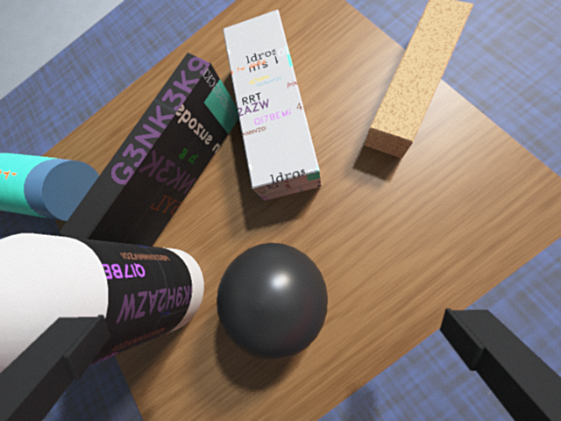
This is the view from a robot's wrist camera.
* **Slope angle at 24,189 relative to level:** 18°
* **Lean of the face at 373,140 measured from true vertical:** 0°
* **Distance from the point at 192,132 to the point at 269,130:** 2 in
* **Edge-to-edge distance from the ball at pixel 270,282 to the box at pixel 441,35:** 3 in
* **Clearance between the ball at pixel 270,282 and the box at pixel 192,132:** 3 in
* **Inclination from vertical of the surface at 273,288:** 69°
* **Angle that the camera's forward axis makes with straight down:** 16°
